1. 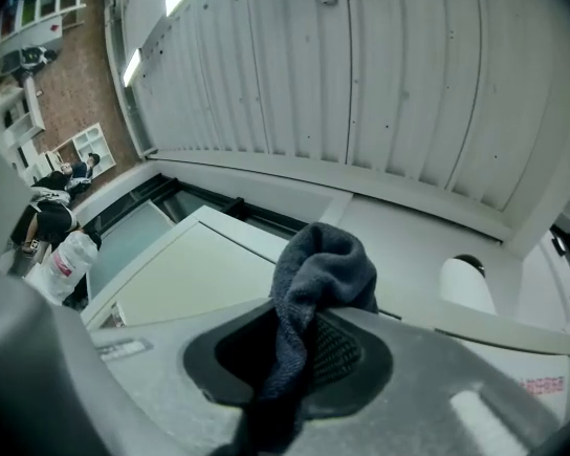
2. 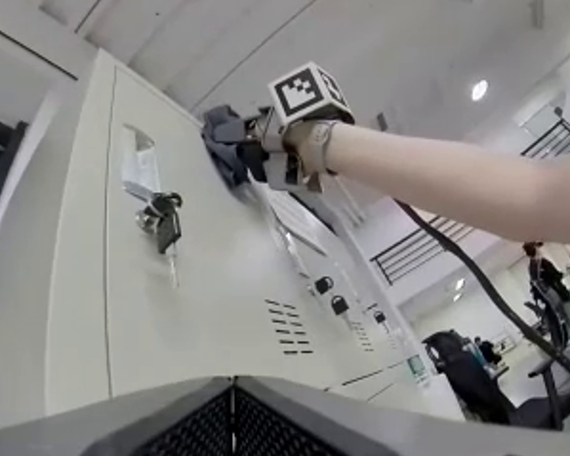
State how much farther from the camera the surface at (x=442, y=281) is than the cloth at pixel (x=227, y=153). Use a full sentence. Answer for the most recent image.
Seen from the camera, the surface at (x=442, y=281) lies further off than the cloth at pixel (x=227, y=153) by about 571.6 cm.
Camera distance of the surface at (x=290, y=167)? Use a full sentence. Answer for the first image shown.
The surface at (x=290, y=167) lies at roughly 125.5 cm from the camera.
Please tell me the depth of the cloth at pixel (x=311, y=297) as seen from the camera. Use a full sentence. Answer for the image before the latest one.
The cloth at pixel (x=311, y=297) has a depth from the camera of 8.3 cm.
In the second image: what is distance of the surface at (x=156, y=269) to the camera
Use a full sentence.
Along the camera's viewing axis, the surface at (x=156, y=269) is 18.6 cm out.
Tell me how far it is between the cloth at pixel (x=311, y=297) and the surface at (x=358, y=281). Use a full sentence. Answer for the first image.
Measured point to point, the cloth at pixel (x=311, y=297) and the surface at (x=358, y=281) are 3.4 cm apart.
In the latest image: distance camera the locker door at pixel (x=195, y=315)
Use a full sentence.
The scene depth at the locker door at pixel (x=195, y=315) is 19.2 cm.
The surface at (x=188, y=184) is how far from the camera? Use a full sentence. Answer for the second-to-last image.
Along the camera's viewing axis, the surface at (x=188, y=184) is 224.0 cm out.
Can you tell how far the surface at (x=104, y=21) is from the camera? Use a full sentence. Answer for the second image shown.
The surface at (x=104, y=21) lies at roughly 98.5 cm from the camera.
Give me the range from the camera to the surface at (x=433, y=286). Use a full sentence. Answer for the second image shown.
The surface at (x=433, y=286) lies at roughly 614.9 cm from the camera.
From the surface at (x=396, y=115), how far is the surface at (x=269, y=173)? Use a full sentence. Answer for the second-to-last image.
The vector from the surface at (x=396, y=115) to the surface at (x=269, y=173) has a length of 103.2 cm.
